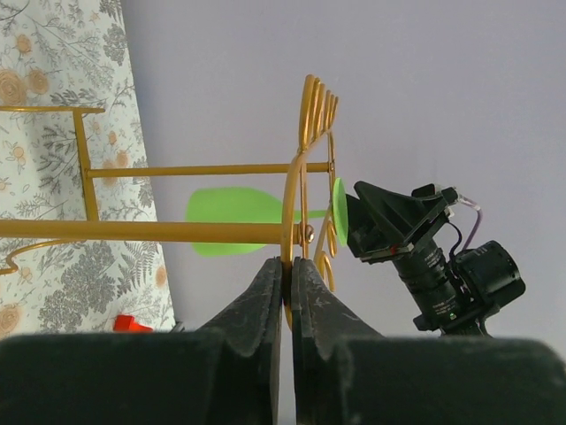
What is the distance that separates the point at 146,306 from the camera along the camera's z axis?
26.75 inches

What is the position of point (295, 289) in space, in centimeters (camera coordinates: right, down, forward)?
(0.4, 2.1, 10.5)

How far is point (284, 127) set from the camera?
25.57 inches

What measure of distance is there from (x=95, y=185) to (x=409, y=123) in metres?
0.488

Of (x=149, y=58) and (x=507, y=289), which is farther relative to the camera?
(x=149, y=58)

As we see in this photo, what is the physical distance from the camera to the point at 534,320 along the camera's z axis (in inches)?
26.98

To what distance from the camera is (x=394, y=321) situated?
738 millimetres

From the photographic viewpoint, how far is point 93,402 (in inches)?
1.17

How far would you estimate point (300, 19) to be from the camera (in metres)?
0.589

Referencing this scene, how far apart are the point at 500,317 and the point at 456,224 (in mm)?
218

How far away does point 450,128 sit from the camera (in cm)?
60.5

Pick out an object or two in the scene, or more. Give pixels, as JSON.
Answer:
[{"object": "thin gold wire", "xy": [141, 230]}]

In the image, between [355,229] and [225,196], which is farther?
[355,229]

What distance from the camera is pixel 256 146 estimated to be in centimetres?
66.7

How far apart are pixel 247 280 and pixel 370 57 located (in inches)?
18.21

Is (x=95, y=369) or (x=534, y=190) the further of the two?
(x=534, y=190)

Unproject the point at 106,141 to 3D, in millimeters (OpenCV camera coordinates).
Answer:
(-259, -104, 566)

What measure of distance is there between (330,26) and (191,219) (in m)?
0.386
